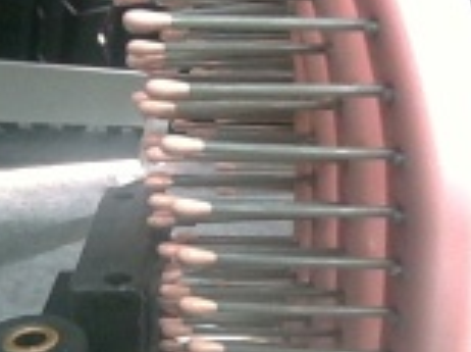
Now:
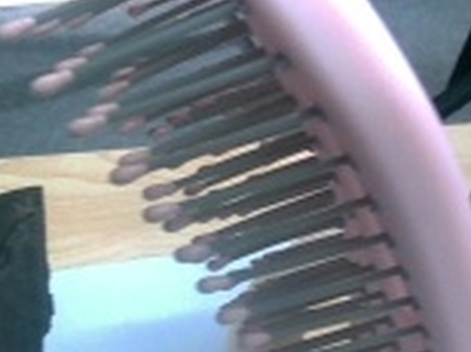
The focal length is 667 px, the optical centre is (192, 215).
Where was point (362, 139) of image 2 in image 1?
moved
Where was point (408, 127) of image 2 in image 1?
moved
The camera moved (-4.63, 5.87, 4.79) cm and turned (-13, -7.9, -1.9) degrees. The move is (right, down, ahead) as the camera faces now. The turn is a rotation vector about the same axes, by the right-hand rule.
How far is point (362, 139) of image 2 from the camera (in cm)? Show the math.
In image 1: it moved, so can't triangulate
Depth ≈ 6.1 cm
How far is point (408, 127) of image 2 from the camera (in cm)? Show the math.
In image 1: it moved, so can't triangulate
Depth ≈ 6.1 cm
